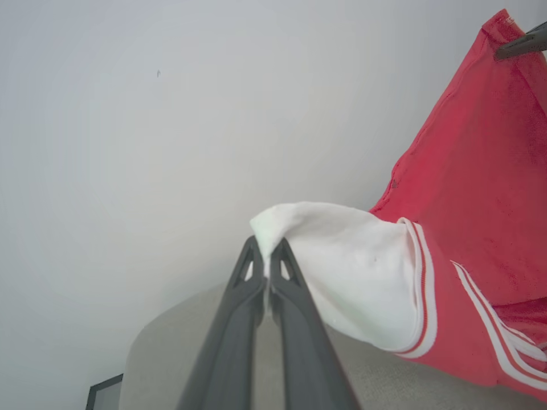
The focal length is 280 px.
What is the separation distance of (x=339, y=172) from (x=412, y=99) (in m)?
0.203

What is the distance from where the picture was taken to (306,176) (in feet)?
1.992

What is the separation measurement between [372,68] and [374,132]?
129 millimetres

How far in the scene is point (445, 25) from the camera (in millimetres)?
476

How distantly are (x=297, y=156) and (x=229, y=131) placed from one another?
14.8 cm

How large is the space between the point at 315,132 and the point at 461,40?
1.038ft

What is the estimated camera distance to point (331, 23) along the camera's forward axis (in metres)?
0.439

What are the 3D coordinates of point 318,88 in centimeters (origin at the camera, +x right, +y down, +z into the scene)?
(8.2, -21.5, 50.5)

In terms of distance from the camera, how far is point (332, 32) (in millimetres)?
449

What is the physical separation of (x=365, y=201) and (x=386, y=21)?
0.371 meters

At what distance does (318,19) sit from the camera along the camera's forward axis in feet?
1.421

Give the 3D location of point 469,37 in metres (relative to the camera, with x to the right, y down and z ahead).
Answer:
(0.364, -0.311, 0.494)

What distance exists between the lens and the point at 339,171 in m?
0.614

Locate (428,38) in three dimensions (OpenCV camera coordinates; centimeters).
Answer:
(28.0, -30.1, 48.6)

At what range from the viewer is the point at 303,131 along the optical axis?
549 mm

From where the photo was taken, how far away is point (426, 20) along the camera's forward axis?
467 mm

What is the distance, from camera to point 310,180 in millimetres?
613

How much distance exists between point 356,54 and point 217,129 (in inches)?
11.04
